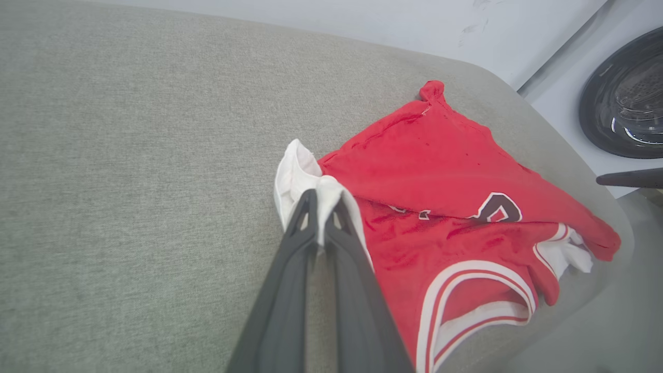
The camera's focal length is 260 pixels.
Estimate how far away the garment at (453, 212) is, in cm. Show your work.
Real size ≈ 24.4 cm
Endpoints: (385, 117), (529, 319)
Apparent size = √((529 − 385)² + (319 − 117)²) = 248 px
Depth = focal length × real size / apparent size = 260 × 24.4 / 248 = 25.6 cm
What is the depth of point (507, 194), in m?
0.257
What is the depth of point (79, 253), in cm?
14.5
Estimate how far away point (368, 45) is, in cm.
44.2
